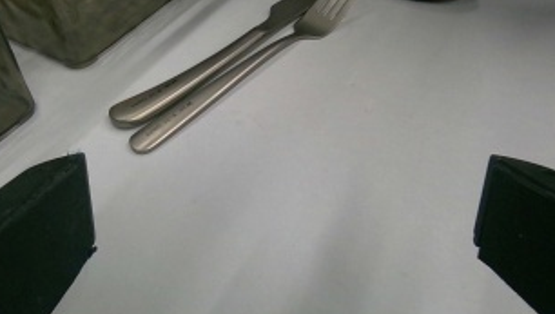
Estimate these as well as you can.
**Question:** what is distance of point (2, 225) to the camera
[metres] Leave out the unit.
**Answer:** 0.058

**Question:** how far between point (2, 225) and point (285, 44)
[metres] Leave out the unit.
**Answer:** 0.208

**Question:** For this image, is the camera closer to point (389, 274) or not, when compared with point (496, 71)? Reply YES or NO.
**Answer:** YES

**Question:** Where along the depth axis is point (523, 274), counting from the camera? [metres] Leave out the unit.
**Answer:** 0.079

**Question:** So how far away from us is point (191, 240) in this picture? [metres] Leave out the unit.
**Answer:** 0.160

